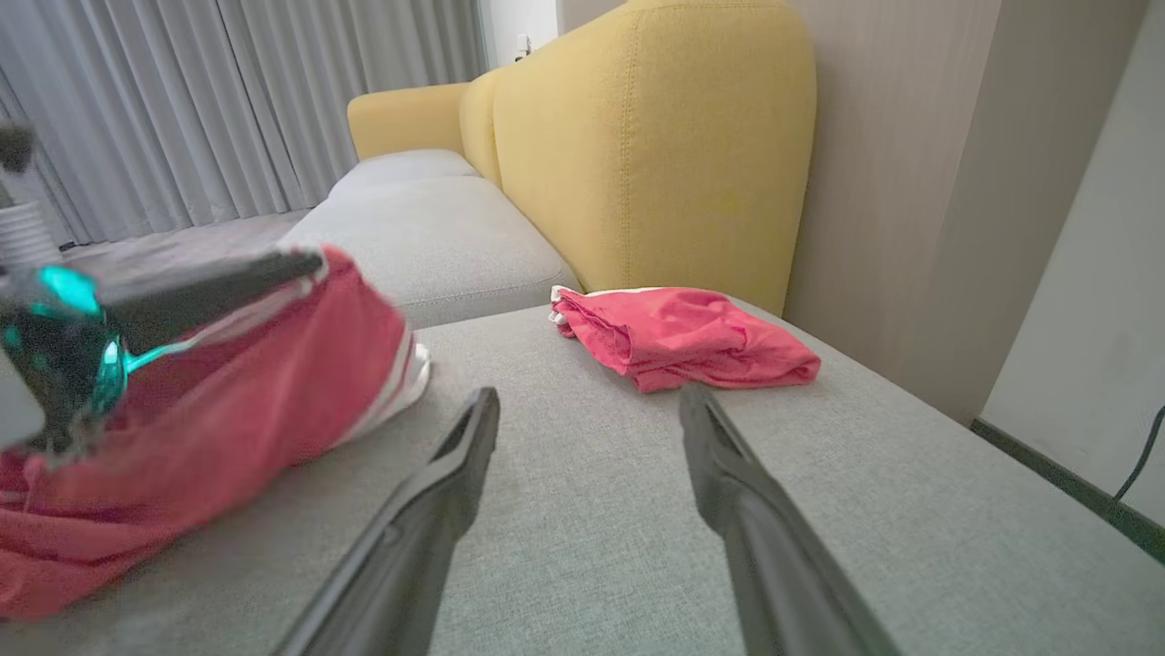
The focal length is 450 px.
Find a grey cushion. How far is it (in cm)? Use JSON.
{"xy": [993, 572], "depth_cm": 19.9}
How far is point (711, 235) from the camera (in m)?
0.623
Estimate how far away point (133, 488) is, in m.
0.196
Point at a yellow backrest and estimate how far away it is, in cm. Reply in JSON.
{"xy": [644, 148], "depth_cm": 55.3}
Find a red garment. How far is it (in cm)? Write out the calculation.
Position in the image: (738, 353)
Edge pixels: (578, 339), (800, 342)
Span in pixels = √((800 − 578)² + (342 − 339)²) = 222 px
Actual span ≈ 16.0 cm
Distance = focal length × actual span ÷ span in pixels = 450 × 16.0 ÷ 222 = 32.4 cm
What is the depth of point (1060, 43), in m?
0.441
